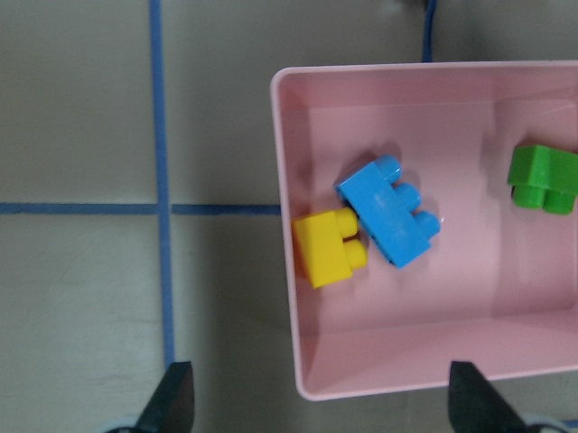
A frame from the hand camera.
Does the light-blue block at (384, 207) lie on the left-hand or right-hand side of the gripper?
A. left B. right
B

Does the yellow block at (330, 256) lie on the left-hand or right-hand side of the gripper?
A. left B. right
B

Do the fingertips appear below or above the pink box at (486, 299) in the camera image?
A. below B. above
A

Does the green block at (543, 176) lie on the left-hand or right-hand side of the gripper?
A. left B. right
B

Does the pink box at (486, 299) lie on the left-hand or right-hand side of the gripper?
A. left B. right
B

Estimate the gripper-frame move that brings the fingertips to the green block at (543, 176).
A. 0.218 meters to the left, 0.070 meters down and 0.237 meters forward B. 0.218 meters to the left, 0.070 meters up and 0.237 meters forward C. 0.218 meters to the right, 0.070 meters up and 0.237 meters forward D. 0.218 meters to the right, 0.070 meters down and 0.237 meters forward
C

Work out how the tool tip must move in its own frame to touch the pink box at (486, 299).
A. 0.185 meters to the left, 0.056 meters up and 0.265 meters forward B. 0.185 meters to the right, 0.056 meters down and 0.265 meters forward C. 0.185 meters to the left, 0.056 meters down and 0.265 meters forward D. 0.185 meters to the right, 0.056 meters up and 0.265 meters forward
B

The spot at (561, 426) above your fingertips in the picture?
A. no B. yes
A

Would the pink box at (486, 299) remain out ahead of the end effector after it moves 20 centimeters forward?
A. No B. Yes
B

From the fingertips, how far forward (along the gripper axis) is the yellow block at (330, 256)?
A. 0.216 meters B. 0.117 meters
A

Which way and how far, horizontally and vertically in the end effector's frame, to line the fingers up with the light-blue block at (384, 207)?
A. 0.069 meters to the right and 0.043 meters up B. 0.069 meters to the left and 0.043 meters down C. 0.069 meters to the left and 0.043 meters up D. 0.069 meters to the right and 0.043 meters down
A

